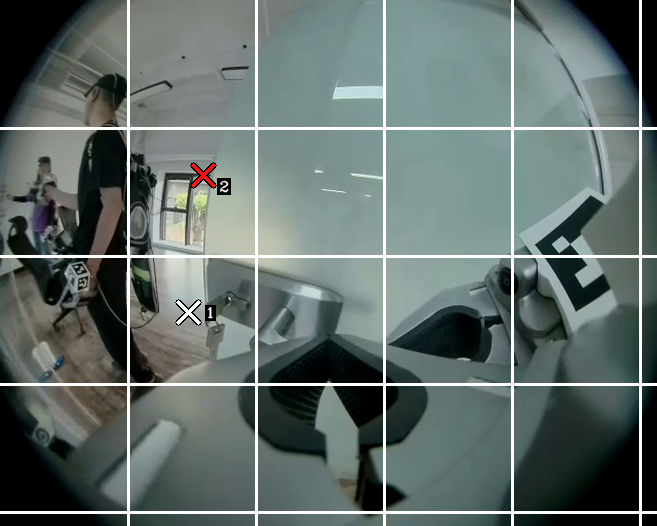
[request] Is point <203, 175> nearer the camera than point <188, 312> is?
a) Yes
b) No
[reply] b
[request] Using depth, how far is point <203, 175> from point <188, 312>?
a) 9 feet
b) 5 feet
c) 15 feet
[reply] a
